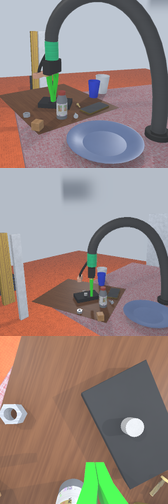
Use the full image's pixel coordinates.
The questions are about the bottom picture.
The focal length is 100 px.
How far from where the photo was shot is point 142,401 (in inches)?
4.89

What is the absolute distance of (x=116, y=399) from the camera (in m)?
0.12

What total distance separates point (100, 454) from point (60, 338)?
0.18 m

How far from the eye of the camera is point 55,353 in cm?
13.5

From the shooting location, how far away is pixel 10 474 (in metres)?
0.15

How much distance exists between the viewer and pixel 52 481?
15.6 cm

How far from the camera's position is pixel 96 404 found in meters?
0.12

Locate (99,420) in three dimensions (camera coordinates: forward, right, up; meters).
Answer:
(0.125, 0.020, -0.001)

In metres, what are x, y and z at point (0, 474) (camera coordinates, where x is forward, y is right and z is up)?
(0.151, -0.125, -0.081)

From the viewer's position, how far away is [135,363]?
0.464 ft

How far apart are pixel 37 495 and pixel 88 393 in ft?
0.57

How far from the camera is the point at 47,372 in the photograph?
138 mm

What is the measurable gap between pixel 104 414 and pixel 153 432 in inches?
2.77

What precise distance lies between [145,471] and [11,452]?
19.3 centimetres

